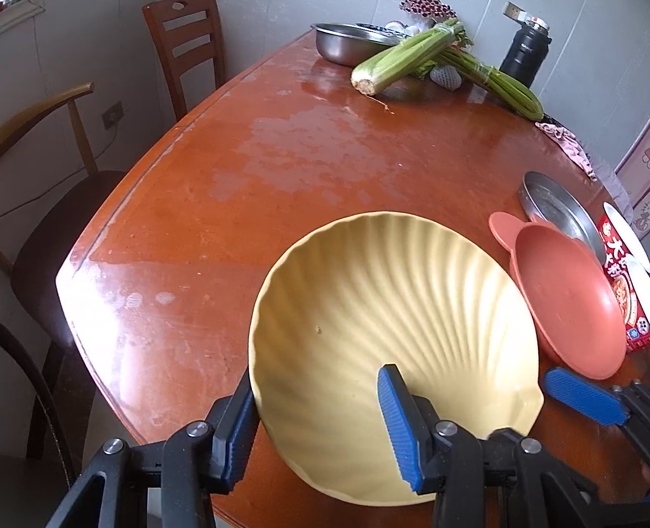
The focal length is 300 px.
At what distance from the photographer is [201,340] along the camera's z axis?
0.425 ft

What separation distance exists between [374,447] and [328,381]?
36 mm

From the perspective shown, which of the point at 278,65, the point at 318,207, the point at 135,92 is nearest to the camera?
the point at 318,207

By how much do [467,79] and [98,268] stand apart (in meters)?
0.685

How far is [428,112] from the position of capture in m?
0.359

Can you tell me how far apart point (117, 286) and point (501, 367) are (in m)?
0.218

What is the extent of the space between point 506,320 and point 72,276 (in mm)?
261

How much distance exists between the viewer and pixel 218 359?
4.96 inches

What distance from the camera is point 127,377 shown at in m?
0.111

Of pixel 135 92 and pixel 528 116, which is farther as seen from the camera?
pixel 135 92

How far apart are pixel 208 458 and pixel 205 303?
0.090 metres

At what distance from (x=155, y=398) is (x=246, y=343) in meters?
0.052

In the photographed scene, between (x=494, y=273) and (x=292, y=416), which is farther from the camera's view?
(x=494, y=273)

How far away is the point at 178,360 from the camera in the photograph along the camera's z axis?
0.398 feet

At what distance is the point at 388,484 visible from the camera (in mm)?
90

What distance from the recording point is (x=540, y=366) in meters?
0.149

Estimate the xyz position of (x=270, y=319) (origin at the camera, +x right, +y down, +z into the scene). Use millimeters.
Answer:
(-22, 22, 115)

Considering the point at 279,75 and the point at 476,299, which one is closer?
the point at 476,299

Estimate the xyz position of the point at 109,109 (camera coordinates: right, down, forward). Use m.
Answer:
(-0.767, -0.588, 0.748)

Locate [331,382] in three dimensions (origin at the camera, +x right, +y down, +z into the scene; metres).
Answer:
(0.003, 0.052, 0.121)

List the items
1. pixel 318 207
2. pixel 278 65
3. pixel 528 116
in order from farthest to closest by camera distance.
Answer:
pixel 528 116 > pixel 278 65 > pixel 318 207

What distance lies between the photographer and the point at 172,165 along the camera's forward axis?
0.205 meters

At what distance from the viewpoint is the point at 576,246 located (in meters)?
0.198
